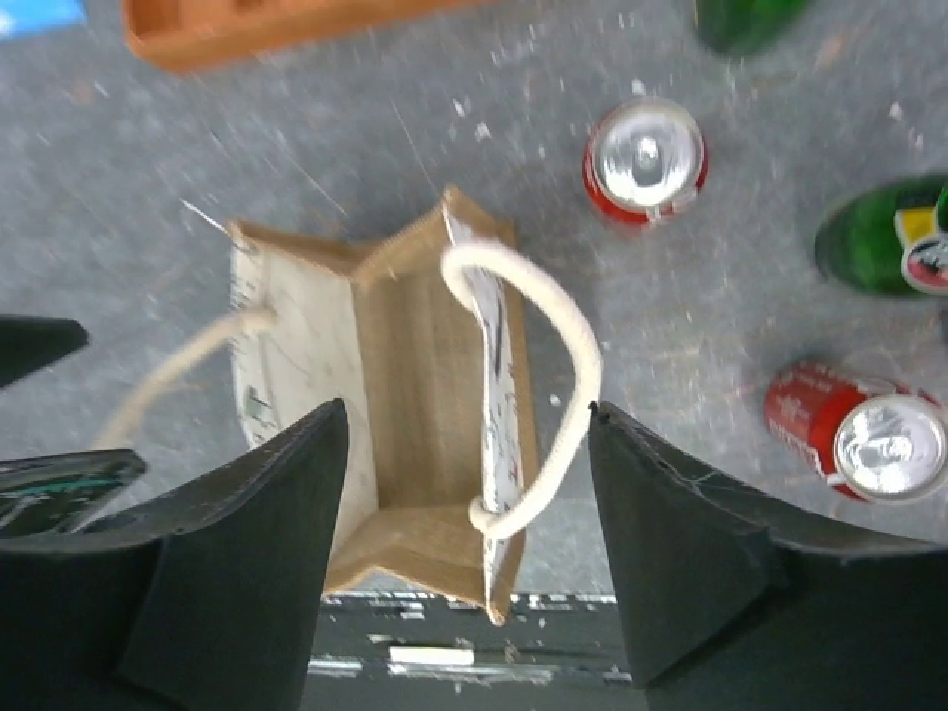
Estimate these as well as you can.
**How far ahead of the fingertips, in the direction they point, is the can at pixel x=646, y=154?**
It's 18 centimeters.

**Is the can at pixel x=646, y=154 left or right of the robot hand?**
Looks like right.

**I need the distance from the fingertips to the green bottle at pixel x=883, y=245.**
I estimate 27 centimeters.

